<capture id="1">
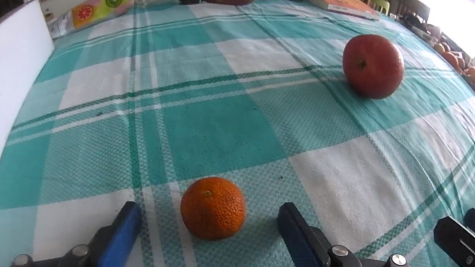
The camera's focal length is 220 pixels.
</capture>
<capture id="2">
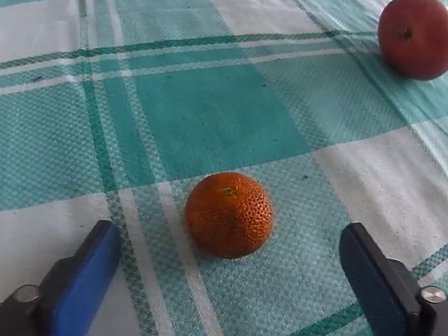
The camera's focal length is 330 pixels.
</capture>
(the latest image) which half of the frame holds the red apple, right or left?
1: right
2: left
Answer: 1
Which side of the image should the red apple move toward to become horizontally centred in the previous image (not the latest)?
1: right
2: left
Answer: 2
